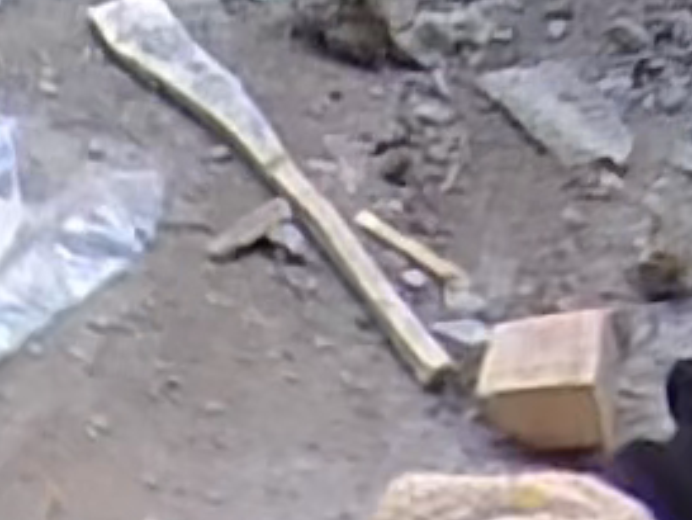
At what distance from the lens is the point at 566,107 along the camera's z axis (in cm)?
94.9

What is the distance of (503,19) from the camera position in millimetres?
1022

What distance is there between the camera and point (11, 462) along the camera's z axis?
0.751 metres

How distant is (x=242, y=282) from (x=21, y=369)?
0.129m

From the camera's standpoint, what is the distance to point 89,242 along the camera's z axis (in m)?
0.851

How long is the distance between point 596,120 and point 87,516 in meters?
0.404

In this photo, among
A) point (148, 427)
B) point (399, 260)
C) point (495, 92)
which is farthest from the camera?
point (495, 92)

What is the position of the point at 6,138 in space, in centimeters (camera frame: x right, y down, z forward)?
(-20.3, -7.2, 91.7)

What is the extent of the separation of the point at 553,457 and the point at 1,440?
269mm

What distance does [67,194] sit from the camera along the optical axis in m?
0.882

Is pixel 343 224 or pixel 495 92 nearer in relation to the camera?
pixel 343 224

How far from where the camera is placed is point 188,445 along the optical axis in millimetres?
764

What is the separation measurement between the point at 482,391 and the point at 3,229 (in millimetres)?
288

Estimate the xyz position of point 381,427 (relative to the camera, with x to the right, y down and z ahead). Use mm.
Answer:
(17, 83, 779)

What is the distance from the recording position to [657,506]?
15.79 inches

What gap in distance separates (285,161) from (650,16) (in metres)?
0.284

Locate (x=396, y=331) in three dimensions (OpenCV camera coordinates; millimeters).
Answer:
(26, 37, 817)

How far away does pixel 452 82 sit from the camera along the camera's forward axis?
3.188 feet

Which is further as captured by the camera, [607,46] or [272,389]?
[607,46]

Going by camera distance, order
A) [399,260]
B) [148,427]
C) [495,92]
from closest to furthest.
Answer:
[148,427], [399,260], [495,92]

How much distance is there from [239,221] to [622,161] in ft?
0.751

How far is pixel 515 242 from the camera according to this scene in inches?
34.46

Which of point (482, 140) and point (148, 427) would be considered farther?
point (482, 140)
